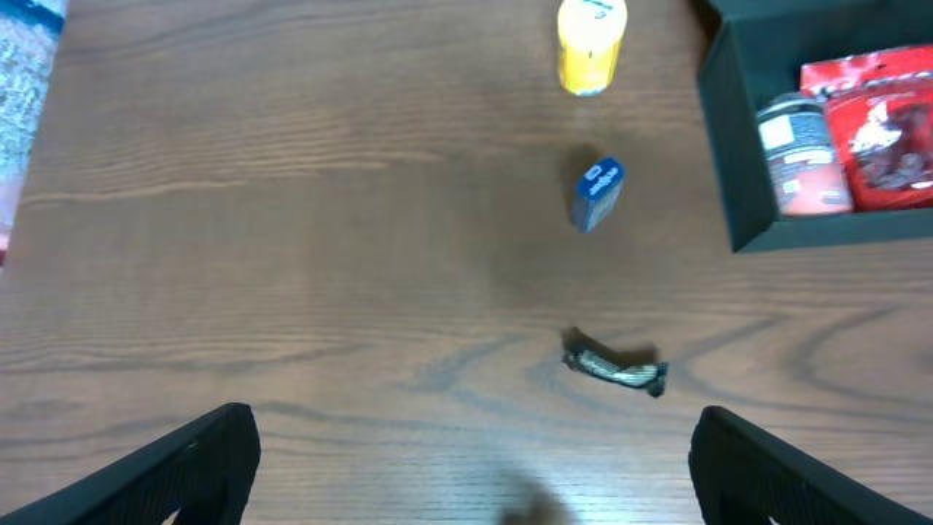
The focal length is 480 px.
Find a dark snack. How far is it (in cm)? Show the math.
Location: (630, 369)
Edges: (565, 343), (665, 375)
Size in pixels = √((665 − 565)² + (375 − 343)²) = 105 px
Physical size ≈ 8.4 cm
Depth = focal length × physical size / size in pixels = 480 × 8.4 / 105 = 38.4 cm
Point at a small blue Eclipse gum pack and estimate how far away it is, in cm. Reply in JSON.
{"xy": [601, 183], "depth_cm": 36.5}
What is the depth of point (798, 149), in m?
0.358
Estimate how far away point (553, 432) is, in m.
0.394
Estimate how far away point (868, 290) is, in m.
0.387
